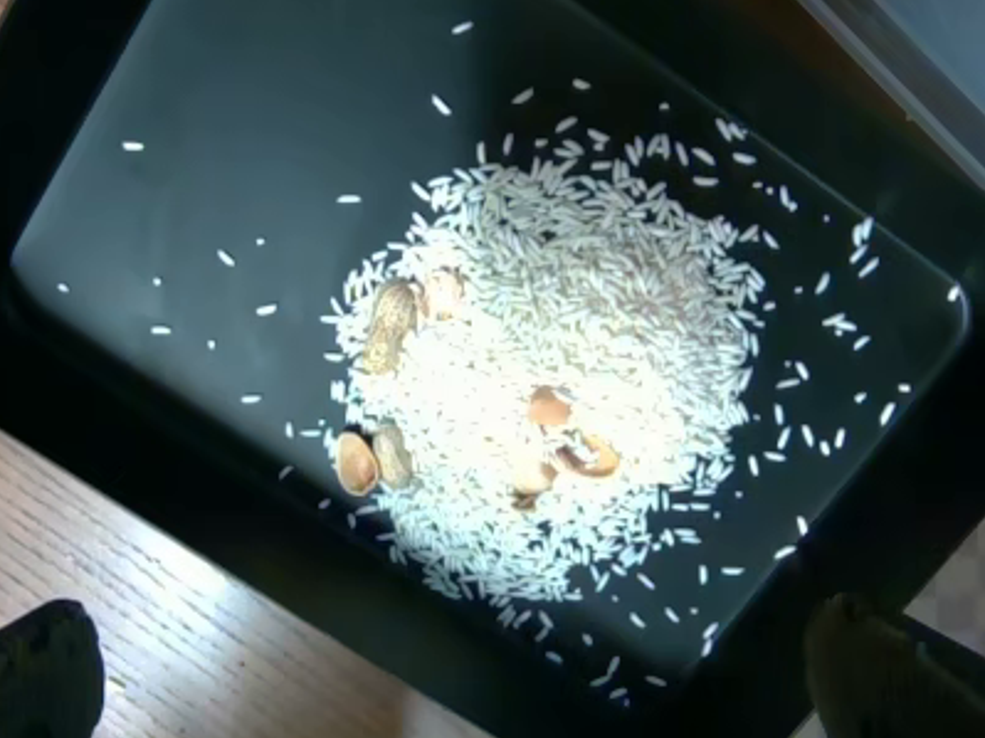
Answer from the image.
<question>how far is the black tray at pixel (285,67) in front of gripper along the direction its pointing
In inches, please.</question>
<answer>It's 6.6 in.</answer>
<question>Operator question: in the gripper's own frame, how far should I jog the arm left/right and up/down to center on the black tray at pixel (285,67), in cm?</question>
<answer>To center the black tray at pixel (285,67) on the tool axis, the gripper moves 4.5 cm left and 4.6 cm up.</answer>
